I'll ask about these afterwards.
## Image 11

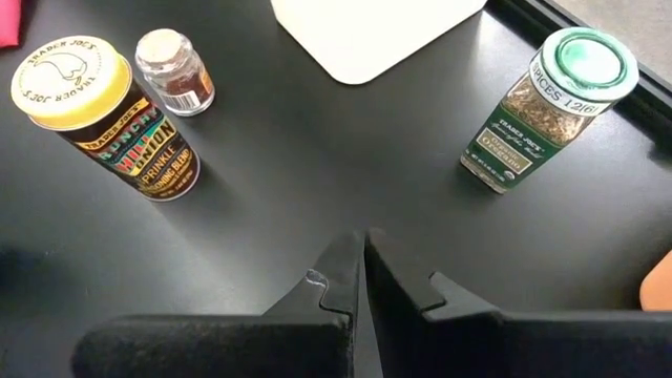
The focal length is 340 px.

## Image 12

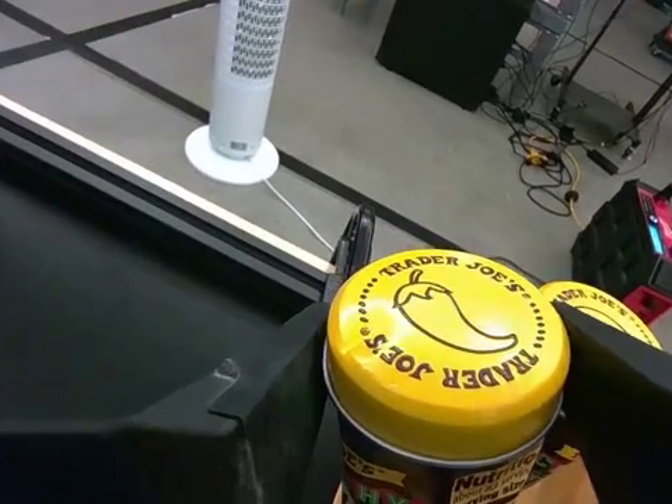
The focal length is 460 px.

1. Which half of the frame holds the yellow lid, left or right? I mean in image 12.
right
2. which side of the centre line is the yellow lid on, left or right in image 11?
left
